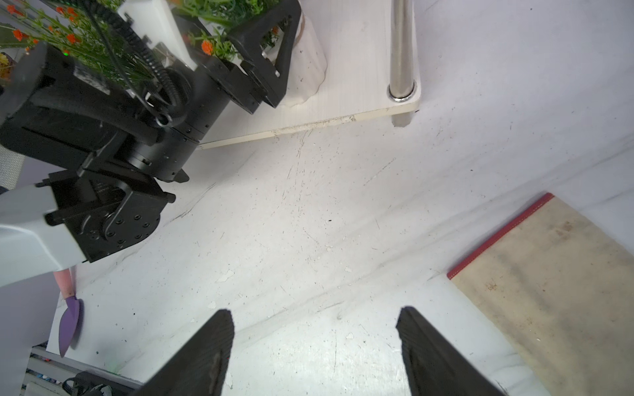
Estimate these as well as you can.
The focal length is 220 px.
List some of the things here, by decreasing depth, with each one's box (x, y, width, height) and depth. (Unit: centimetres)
1. purple garden trowel: [53, 269, 27, 88], 48.4 cm
2. white wooden shelf: [200, 0, 221, 148], 29.4 cm
3. white flower pot: [201, 12, 126, 95], 26.7 cm

